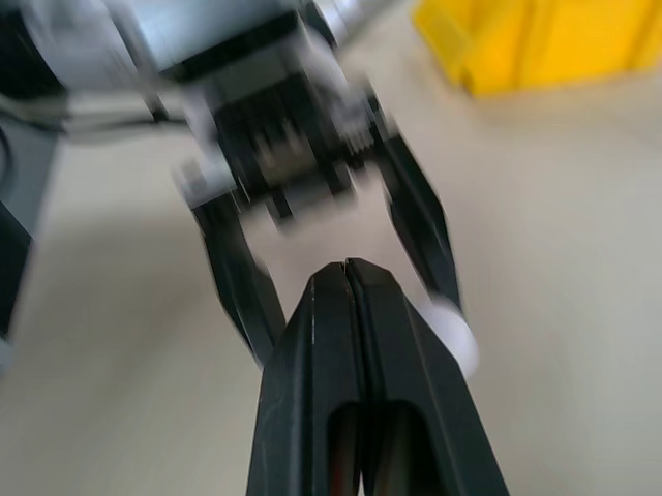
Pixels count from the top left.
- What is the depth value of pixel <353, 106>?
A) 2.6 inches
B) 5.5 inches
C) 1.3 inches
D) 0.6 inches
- B
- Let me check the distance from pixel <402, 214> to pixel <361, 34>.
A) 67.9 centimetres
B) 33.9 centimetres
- B
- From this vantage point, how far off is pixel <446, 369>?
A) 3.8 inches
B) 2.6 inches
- B
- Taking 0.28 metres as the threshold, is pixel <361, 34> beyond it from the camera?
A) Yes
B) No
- A
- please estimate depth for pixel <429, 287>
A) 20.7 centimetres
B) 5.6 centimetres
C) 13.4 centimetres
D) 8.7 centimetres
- C
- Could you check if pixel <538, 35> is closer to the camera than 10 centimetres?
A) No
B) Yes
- A
